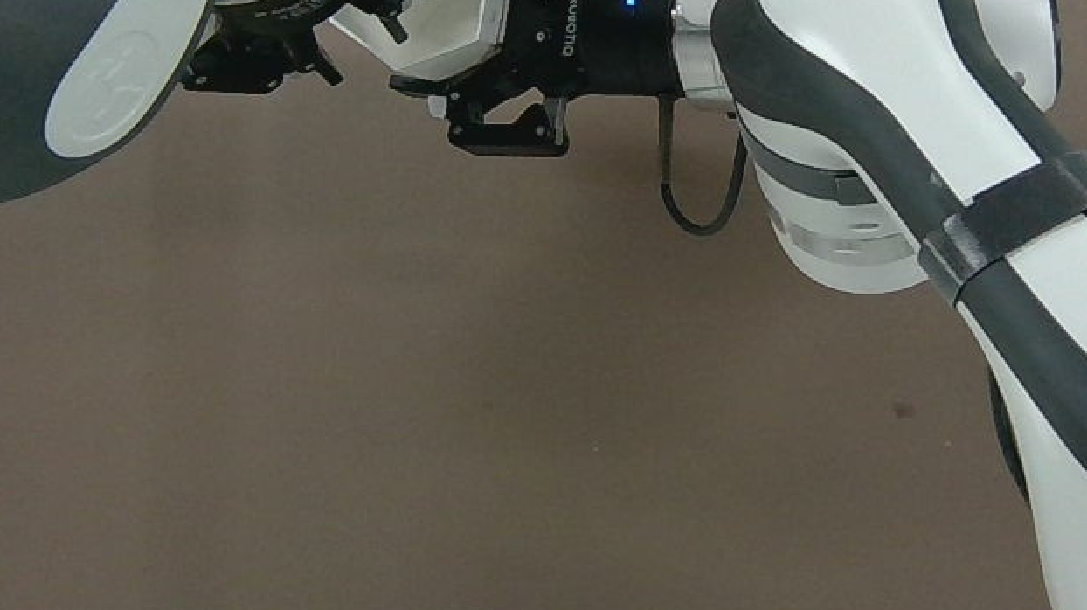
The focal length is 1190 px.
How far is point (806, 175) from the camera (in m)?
0.473
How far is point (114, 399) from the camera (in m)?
0.827
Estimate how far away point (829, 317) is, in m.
0.844
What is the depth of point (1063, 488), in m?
0.371
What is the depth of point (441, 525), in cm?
83.2
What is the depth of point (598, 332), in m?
0.842
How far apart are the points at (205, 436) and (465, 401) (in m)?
0.182
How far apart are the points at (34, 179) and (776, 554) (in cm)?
63.0
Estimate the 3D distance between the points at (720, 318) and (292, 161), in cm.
32.5
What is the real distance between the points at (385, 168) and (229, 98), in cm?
12.2
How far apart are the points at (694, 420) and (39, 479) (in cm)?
45.3
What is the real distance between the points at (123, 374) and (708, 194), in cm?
42.9
